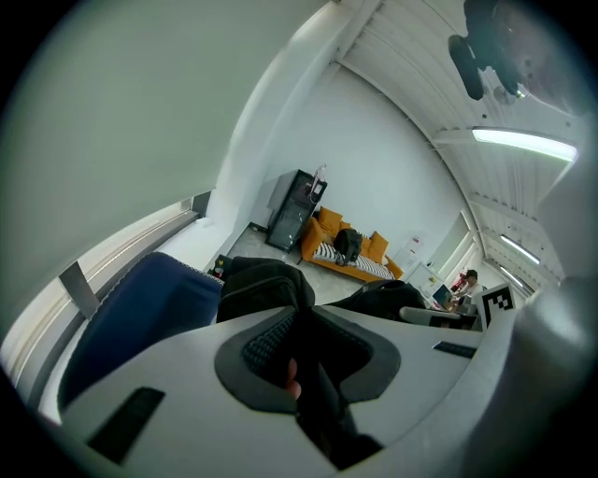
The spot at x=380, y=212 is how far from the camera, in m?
Around 2.067 m.
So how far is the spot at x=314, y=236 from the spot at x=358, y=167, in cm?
Somewhere around 115.7 cm.
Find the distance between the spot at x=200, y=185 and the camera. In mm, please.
It's 637 mm away.
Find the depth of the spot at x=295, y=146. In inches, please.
Maybe 61.8 in.
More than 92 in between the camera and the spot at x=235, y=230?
No.
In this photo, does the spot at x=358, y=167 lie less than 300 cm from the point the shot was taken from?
Yes.
